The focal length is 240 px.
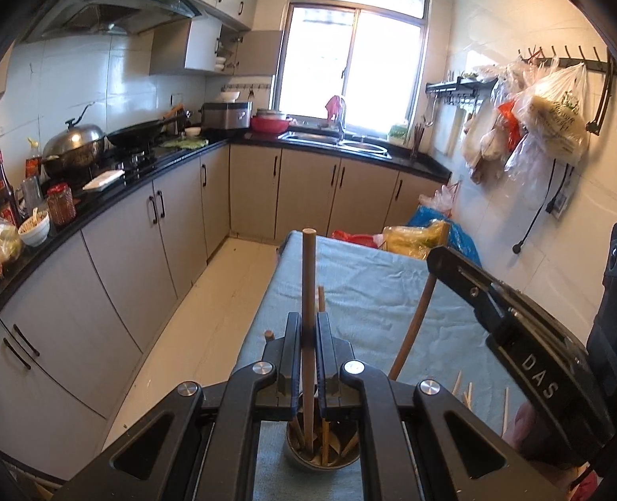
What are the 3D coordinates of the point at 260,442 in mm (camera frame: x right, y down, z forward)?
(-59, 239, 229)

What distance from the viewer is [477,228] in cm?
95.4

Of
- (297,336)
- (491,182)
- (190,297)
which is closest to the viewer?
(297,336)

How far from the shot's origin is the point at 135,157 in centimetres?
78.7

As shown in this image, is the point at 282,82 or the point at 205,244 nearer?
the point at 205,244

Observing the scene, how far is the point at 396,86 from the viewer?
1553 mm

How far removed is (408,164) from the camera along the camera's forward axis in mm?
1384

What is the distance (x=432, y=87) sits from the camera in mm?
1316

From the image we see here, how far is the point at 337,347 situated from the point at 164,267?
3.796 ft

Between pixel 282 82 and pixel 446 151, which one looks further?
pixel 282 82

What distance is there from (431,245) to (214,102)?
4.762 ft

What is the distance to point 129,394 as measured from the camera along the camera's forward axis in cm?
72.4

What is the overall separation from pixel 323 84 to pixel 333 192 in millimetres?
1014

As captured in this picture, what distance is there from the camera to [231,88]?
164.1cm

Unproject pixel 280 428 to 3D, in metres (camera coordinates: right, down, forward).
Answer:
(-0.036, 0.228, 0.250)

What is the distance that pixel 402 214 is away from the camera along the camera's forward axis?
1501mm

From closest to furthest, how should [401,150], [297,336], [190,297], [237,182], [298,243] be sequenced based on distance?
[297,336] → [298,243] → [190,297] → [237,182] → [401,150]

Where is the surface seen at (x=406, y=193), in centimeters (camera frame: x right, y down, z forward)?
(62.0, -36.4, 142.1)

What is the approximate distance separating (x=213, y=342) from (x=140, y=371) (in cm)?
41.5

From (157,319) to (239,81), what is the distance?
6.080ft

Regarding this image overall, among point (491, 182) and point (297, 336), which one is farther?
point (491, 182)

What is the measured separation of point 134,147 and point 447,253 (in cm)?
125.9

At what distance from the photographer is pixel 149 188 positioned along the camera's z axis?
0.791 meters
